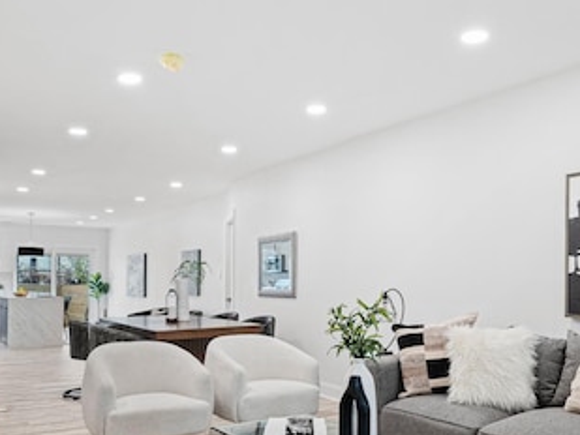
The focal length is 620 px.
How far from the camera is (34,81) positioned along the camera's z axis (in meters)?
4.76

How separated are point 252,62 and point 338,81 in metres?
0.64

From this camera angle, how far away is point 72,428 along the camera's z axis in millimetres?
4743

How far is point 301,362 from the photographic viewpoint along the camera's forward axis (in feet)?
14.2

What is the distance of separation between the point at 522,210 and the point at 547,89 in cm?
82

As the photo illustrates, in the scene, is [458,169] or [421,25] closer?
[421,25]

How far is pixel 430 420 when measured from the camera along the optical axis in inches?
128

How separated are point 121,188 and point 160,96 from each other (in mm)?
4823

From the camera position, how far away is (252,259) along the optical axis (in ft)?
25.6

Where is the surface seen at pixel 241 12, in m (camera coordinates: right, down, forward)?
(-0.24, -1.06, 3.46)

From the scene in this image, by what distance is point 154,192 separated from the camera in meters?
9.82

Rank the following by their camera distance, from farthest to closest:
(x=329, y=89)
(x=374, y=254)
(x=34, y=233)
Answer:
(x=34, y=233) > (x=374, y=254) > (x=329, y=89)

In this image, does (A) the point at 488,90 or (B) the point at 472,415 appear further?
(A) the point at 488,90

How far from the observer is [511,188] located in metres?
4.30

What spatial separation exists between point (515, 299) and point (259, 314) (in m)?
3.96

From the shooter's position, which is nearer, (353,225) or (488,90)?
(488,90)

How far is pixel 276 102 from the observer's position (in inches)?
197

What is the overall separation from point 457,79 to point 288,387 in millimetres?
2391

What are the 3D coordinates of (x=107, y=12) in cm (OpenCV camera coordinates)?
(-95, -107, 356)

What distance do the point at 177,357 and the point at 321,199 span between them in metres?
2.89

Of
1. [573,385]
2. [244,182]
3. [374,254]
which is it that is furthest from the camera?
[244,182]

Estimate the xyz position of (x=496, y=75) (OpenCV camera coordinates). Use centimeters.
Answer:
(140, -93, 420)

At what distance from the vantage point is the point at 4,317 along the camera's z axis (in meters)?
12.0
